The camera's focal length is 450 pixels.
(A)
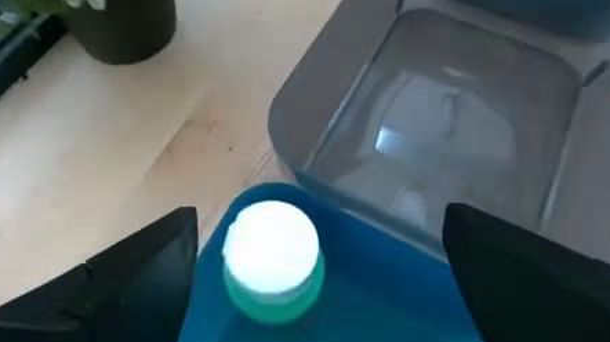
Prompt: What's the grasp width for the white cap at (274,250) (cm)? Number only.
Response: 2.6

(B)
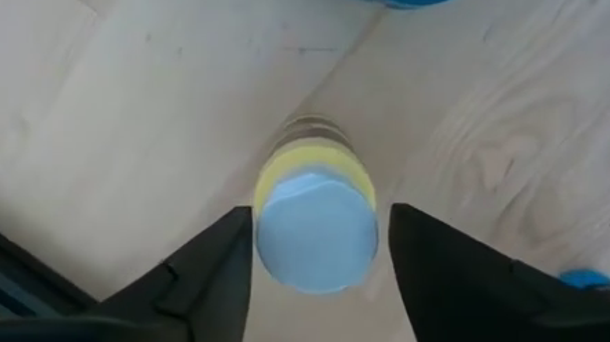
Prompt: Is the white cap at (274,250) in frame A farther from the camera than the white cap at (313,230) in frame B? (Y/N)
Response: Y.

